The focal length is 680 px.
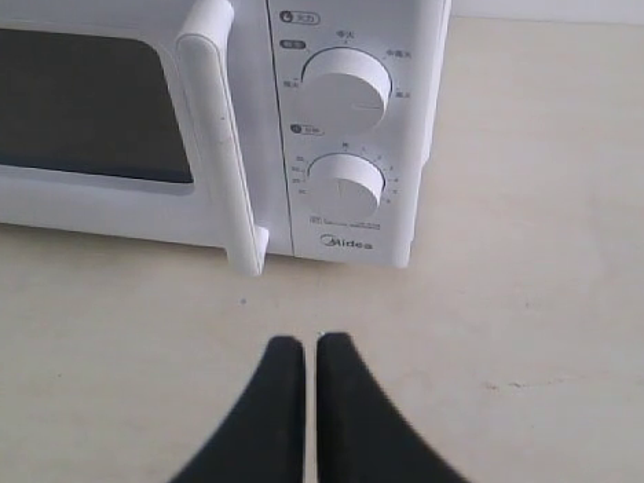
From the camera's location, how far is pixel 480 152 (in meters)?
0.57

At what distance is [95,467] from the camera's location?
425 mm

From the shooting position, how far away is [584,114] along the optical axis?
0.59 meters

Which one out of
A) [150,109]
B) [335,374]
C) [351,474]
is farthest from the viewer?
[150,109]

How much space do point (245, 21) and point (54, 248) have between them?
29.0 centimetres

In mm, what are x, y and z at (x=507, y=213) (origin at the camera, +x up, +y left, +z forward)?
(22, -143, 528)

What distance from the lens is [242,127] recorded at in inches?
14.98

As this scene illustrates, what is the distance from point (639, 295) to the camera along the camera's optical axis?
482mm

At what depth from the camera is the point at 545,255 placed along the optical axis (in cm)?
50.4

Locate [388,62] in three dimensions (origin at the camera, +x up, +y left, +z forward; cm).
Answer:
(8.7, -3.2, 32.5)

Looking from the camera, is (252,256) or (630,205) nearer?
(252,256)

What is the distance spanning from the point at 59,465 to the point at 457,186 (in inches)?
13.68

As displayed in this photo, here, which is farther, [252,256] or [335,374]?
[252,256]

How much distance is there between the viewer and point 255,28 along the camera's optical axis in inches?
12.63

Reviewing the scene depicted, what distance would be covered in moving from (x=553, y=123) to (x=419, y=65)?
30.3 centimetres

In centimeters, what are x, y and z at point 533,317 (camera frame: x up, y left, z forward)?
(-5.2, -14.5, 47.4)

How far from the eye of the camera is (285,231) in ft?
1.51

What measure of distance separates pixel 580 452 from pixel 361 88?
26.0 centimetres

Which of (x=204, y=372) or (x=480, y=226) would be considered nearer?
(x=204, y=372)

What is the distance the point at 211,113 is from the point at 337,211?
11.0cm

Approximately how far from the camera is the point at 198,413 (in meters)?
0.44

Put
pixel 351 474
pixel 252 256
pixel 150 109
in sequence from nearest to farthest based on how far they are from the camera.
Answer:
1. pixel 351 474
2. pixel 150 109
3. pixel 252 256

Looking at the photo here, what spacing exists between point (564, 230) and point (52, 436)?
38.5 centimetres
